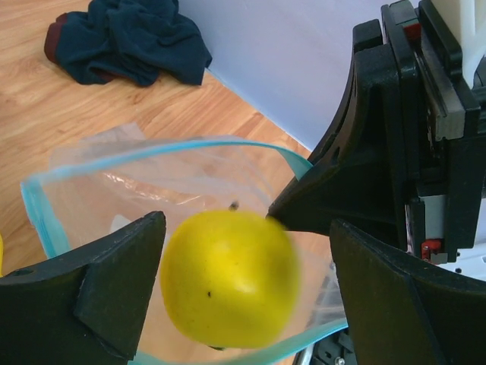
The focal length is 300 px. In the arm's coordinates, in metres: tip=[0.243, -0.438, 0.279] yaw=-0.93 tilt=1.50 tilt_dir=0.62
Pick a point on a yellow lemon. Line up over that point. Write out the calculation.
Yellow lemon: at (230, 270)
Going straight down, the gripper lands at: (236, 234)
Offset right in the picture ~ -0.002 m
Offset up in the picture ~ -0.020 m
Picture right, in the arm's axes = (cos(yaw), sin(yaw)) = (cos(-0.93), sin(-0.93)) = (0.598, -0.802)
Picture up, in the arm's axes = (-sin(yaw), cos(yaw)) = (0.802, 0.598)
Move = offset right * picture right + offset up * picture up = -0.002 * (0.598, -0.802) + (-0.020) * (0.802, 0.598) = (-0.017, -0.010) m
New position = tip + move = (0.243, -0.438) + (-0.017, -0.010) = (0.226, -0.448) m
Distance to move = sqrt((-0.017)**2 + (-0.010)**2) = 0.01972 m
Lined up before moving (within 0.02 m)? 0.01972 < 0.02, so yes
